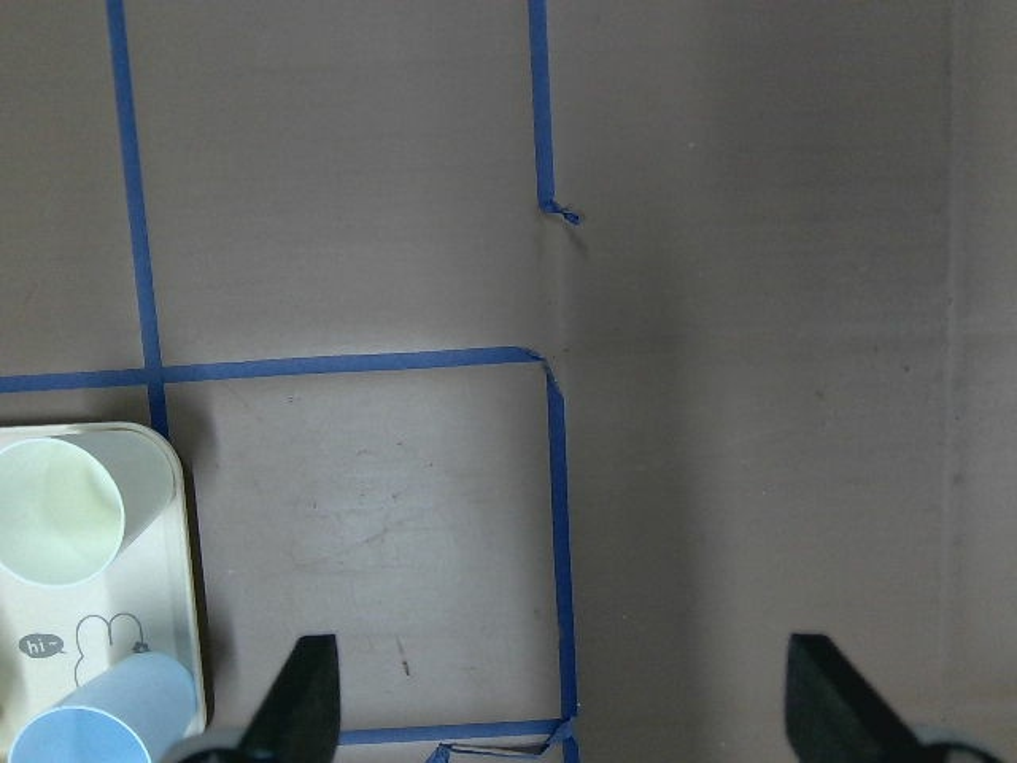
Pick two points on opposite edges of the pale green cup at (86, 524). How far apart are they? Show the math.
True span ~ 7.8 cm
Edge pixels: (86, 433), (86, 580)
Span in the image = 580 - 433 = 147 px
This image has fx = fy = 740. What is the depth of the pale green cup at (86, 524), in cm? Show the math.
Depth = focal length * true span / span in the image = 740 * 7.8 / 147 = 39.3 cm
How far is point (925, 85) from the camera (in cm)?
42.8
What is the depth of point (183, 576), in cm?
45.9
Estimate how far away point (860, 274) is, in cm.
44.0
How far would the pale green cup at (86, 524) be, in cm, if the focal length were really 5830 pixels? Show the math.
Depth = focal length * true span / span in the image = 5830 * 7.8 / 147 = 309.3 cm
